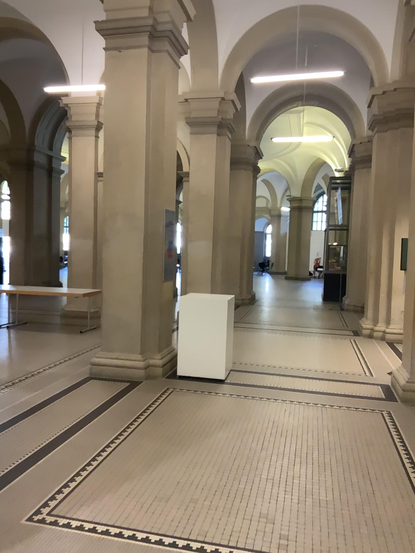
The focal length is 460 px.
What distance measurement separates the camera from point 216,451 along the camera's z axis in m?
3.60

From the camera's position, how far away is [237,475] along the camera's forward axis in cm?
322

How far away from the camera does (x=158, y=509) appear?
9.09 ft

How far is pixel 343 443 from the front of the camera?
12.5 ft

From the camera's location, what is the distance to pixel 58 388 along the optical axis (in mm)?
4957

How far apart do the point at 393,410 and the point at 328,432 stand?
0.99m

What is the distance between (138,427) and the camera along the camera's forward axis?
4.03 meters

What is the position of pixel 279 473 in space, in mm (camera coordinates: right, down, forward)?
(510, 1431, 3271)

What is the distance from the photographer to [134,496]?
2908 millimetres

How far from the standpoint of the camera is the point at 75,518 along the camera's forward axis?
8.72 feet

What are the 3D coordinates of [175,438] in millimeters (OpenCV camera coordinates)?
(-261, 1389, 3828)

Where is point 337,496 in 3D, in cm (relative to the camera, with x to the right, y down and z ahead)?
(84, 146, 299)

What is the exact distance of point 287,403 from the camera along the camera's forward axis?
15.6ft

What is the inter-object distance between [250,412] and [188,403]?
649mm
